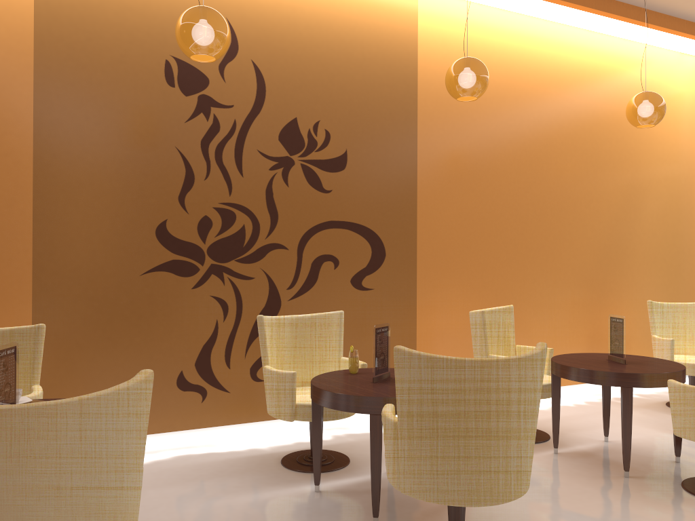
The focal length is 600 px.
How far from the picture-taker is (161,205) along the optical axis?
4485 mm

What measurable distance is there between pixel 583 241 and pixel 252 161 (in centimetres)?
368

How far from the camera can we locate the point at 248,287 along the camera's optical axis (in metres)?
4.78

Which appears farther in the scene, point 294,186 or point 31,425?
point 294,186

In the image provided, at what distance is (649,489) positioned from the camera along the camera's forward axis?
368 cm

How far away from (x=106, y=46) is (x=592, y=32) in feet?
16.2

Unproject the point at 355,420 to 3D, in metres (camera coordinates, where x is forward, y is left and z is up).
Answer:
(5.26, -0.07, -1.40)

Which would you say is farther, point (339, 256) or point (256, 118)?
point (339, 256)

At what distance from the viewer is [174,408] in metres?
4.52

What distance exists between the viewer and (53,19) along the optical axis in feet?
13.7

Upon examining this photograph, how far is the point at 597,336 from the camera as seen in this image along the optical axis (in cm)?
649

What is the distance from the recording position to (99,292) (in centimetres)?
429

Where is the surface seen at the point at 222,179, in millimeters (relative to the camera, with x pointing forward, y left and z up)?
(4687, 970, 632)

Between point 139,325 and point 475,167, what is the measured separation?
3.35 metres

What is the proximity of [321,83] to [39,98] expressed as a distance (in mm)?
2146

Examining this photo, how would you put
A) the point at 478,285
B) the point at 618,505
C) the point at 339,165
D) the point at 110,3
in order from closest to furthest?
the point at 618,505
the point at 110,3
the point at 339,165
the point at 478,285

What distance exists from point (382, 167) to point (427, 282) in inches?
44.2

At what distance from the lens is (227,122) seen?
4701 millimetres

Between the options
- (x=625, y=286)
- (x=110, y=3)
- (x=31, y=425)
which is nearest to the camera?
(x=31, y=425)

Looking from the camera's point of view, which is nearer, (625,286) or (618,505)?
(618,505)

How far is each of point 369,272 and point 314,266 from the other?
524 millimetres

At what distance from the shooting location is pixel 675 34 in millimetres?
6484

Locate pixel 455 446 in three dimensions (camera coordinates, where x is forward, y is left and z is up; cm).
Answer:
(252, -45, -78)
